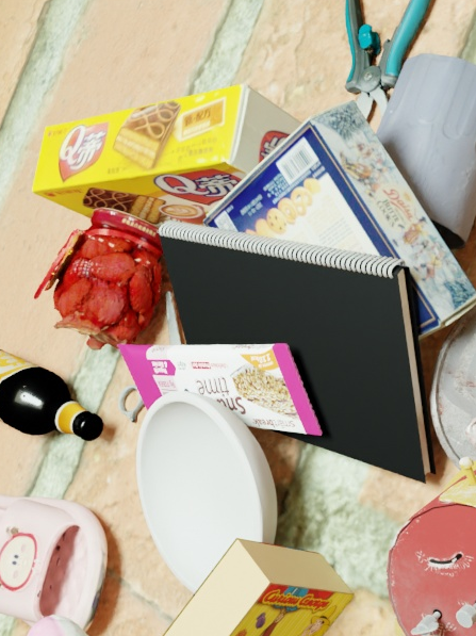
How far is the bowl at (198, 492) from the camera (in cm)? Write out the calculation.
Edge pixels: (193, 393), (193, 592)
Real size ≈ 14.1 cm
Size in the image = 592 − 393 = 199 px
Focal length ≈ 980 px
Distance from the camera = focal length × real size ÷ size in the image = 980 × 14.1 ÷ 199 = 69.4 cm
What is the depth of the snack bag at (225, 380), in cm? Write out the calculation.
Edge pixels: (120, 347), (322, 433)
Real size ≈ 15.8 cm
Size in the image = √((322 − 120)² + (433 − 347)²) = 220 px
Distance from the camera = focal length × real size ÷ size in the image = 980 × 15.8 ÷ 220 = 70.4 cm
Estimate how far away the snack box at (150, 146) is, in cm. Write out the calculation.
Edge pixels: (32, 185), (298, 125)
Real size ≈ 21.9 cm
Size in the image = √((298 − 32)² + (185 − 125)²) = 273 px
Distance from the camera = focal length × real size ÷ size in the image = 980 × 21.9 ÷ 273 = 78.6 cm
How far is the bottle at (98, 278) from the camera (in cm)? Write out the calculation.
Edge pixels: (154, 226), (88, 343)
Real size ≈ 11.3 cm
Size in the image = √((154 − 88)² + (343 − 226)²) = 134 px
Distance from the camera = focal length × real size ÷ size in the image = 980 × 11.3 ÷ 134 = 82.6 cm
